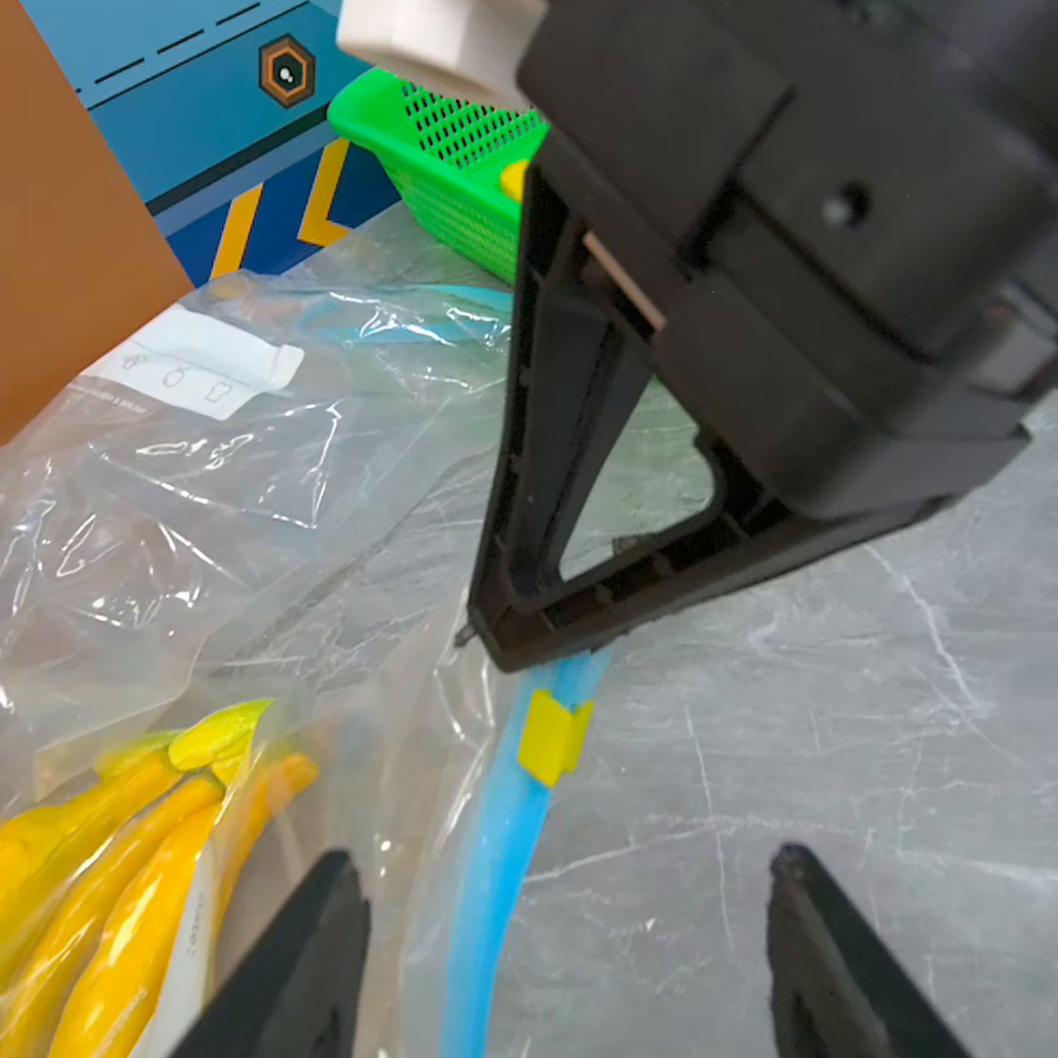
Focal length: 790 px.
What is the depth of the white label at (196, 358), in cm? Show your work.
Real span ~ 4.8 cm
Endpoints: (179, 408), (211, 317)
Apparent span = sqrt((211 - 179)**2 + (408 - 317)**2) = 96 px
Depth = focal length * real span / apparent span = 790 * 4.8 / 96 = 39.5 cm
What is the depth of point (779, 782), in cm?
26.1
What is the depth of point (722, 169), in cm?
7.9
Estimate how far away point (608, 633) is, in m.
0.131
